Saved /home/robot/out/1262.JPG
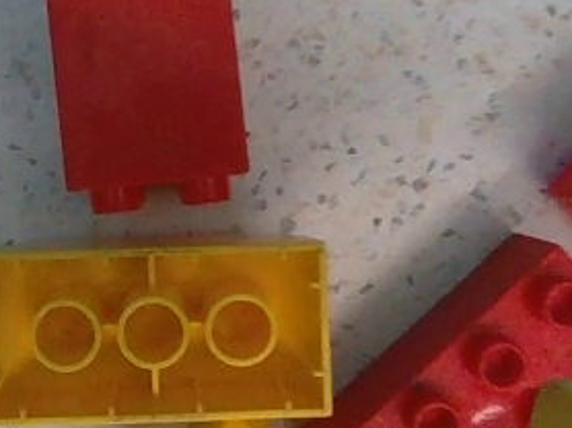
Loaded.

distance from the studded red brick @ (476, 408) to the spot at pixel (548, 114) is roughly 63 mm
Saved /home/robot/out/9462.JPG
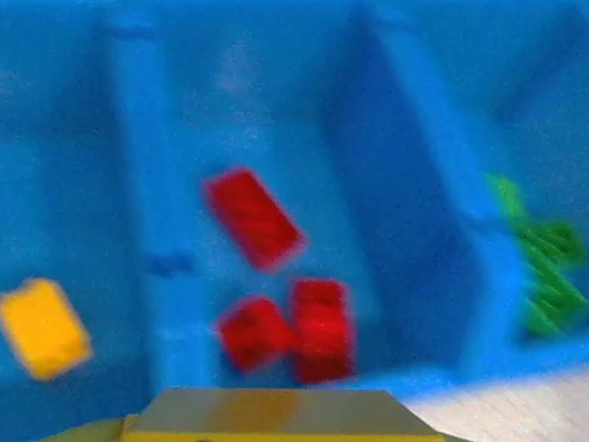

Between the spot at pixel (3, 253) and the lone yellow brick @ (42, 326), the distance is 76 mm.
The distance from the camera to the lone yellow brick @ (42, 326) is 280 mm.
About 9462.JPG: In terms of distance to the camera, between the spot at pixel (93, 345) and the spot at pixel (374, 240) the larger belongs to the spot at pixel (374, 240).
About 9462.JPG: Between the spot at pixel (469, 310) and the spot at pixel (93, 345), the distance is 204 mm.
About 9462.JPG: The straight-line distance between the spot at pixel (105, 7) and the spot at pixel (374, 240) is 208 mm.
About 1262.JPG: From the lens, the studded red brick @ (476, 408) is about 159 mm away.
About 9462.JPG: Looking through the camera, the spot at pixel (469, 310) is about 273 mm away.
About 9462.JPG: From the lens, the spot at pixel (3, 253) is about 329 mm away.
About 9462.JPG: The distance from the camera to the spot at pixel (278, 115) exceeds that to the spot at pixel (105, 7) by 106 mm.
